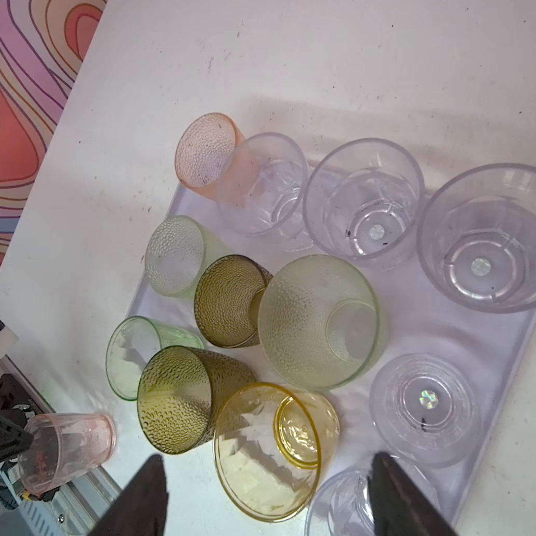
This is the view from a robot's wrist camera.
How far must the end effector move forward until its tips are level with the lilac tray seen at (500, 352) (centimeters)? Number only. 14.4
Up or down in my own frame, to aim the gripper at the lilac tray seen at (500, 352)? down
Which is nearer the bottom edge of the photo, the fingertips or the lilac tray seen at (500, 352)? the fingertips
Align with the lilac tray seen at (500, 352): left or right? right
